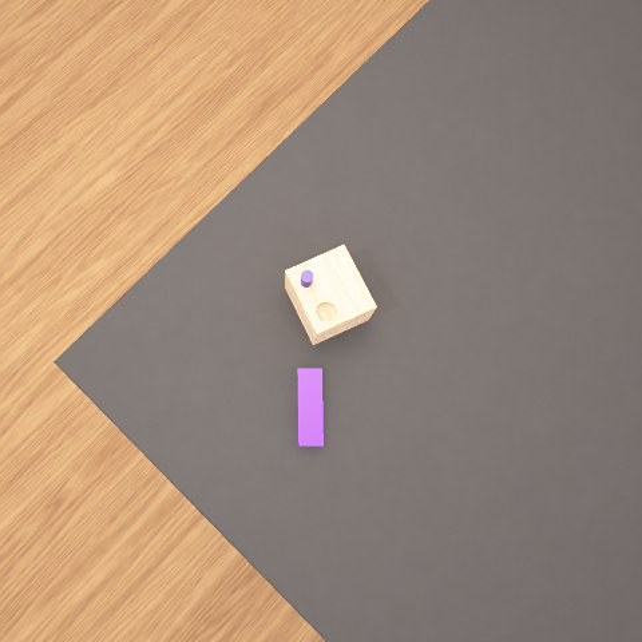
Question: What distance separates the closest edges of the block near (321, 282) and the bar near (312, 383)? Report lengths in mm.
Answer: about 25 mm

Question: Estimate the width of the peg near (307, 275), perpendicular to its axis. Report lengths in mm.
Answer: about 12 mm

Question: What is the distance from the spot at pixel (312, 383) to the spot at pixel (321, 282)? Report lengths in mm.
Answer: about 101 mm

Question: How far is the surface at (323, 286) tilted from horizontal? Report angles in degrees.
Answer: about 0°

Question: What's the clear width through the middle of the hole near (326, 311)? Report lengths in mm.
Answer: about 20 mm

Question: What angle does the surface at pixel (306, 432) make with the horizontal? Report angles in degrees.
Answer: about 0°

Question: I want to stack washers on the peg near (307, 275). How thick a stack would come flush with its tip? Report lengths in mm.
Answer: about 18 mm

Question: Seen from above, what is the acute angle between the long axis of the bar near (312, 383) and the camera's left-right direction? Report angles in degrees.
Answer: about 89°

